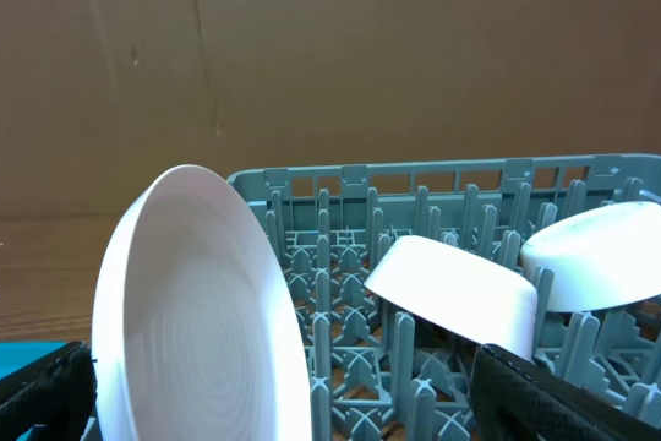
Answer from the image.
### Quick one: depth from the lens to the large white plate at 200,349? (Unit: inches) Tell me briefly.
It's roughly 7.7 inches from the lens.

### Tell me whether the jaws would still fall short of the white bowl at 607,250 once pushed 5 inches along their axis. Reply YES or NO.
YES

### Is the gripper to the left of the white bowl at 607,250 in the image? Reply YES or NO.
YES

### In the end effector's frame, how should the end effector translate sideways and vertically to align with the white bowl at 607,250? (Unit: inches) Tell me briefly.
You'd move 9.1 inches right and 2.6 inches down.

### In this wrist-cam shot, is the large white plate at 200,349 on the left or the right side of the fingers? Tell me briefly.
Left, that's it.

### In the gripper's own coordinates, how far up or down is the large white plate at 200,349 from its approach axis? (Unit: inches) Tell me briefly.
It's 2.7 inches down.

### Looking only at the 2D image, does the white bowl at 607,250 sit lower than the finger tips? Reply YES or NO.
NO.

